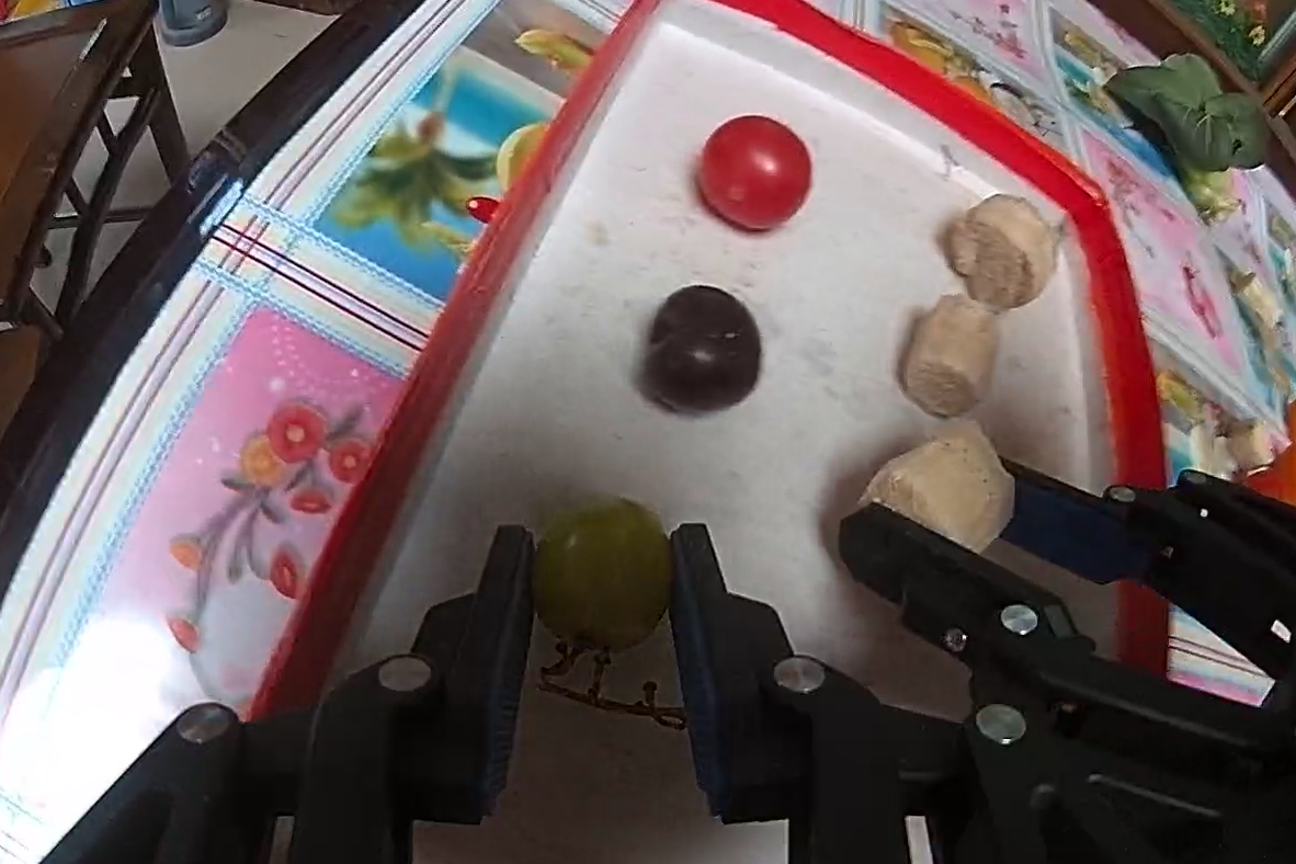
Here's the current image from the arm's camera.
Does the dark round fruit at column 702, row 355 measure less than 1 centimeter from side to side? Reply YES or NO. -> NO
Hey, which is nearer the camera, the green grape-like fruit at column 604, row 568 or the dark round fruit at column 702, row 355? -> green grape-like fruit
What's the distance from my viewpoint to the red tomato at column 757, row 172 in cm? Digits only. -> 16.3
